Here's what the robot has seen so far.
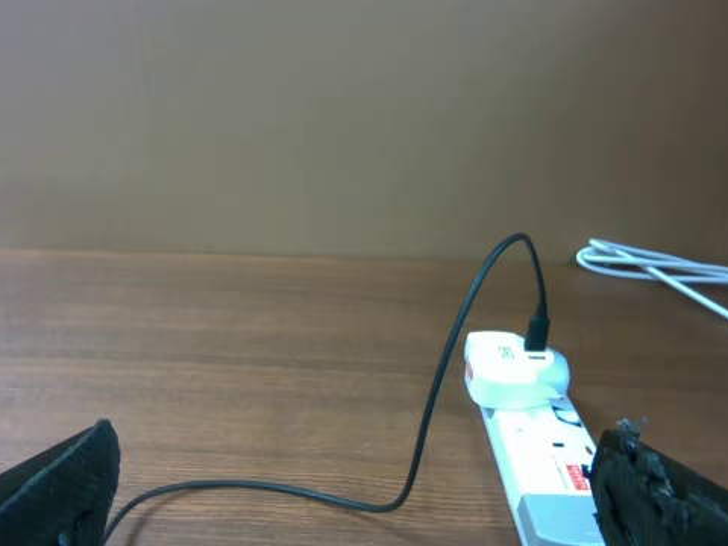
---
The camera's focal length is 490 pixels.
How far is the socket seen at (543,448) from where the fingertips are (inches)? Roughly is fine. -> 10
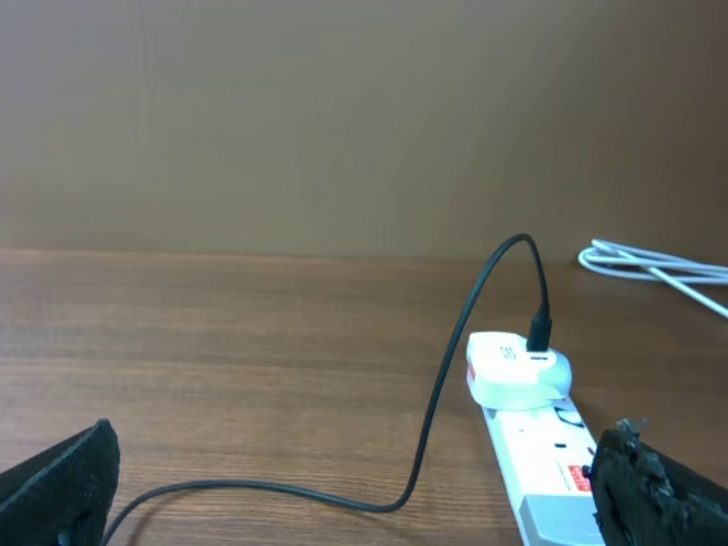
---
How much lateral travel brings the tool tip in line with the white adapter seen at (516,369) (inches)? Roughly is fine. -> right by 4
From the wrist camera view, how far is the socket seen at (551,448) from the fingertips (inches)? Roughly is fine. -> 11
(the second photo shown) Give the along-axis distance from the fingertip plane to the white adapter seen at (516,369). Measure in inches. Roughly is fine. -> 8
